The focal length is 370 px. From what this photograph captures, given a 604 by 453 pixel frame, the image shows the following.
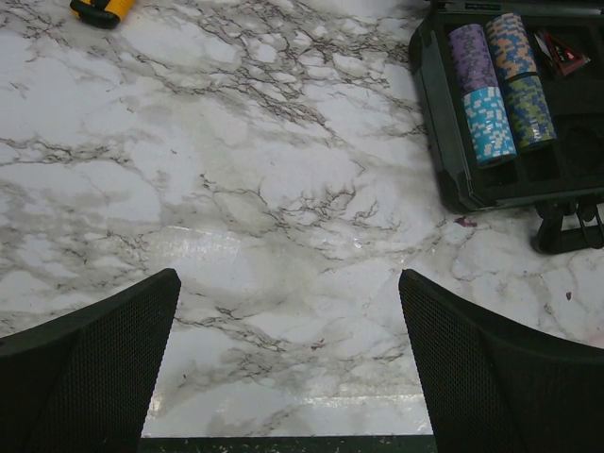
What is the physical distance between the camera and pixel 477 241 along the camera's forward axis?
15.46 inches

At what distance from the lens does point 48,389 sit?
75 mm

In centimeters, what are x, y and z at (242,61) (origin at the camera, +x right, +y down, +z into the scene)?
(-6.3, -16.9, 36.8)

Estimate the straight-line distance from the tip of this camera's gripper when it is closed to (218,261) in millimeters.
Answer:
191

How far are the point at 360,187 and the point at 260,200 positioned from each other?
10.2 centimetres

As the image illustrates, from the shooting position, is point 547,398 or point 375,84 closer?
point 547,398

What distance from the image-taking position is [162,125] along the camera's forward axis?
0.337m

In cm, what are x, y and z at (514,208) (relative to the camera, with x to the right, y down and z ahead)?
(22.8, -2.5, 39.9)

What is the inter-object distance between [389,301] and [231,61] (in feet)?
0.925

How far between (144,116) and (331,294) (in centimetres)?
23.7

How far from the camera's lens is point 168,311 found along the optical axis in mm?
140

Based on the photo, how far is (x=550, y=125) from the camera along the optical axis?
35.4cm

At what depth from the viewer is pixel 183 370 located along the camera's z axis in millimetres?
304

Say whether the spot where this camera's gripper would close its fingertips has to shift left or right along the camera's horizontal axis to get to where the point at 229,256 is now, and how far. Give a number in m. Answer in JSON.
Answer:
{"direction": "left", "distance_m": 0.061}

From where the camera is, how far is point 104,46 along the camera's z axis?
0.338 m

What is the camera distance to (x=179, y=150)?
1.105 feet

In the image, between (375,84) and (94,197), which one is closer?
(94,197)

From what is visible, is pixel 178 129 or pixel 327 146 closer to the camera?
pixel 178 129

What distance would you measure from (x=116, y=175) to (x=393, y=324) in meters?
0.286

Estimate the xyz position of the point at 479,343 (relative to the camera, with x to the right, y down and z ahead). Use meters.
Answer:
(0.040, 0.026, 0.084)

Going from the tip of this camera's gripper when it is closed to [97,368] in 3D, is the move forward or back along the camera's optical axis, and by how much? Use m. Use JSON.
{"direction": "back", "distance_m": 0.057}

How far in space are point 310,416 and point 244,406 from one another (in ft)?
0.192

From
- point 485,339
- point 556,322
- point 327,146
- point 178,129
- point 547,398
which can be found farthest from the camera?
point 556,322

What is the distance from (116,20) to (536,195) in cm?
42.8

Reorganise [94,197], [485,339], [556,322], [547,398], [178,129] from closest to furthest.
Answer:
[547,398] → [485,339] → [94,197] → [178,129] → [556,322]

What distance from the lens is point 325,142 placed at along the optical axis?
37.2 centimetres

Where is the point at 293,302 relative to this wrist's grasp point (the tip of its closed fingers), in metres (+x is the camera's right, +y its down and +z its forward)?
(-0.004, 0.046, 0.186)
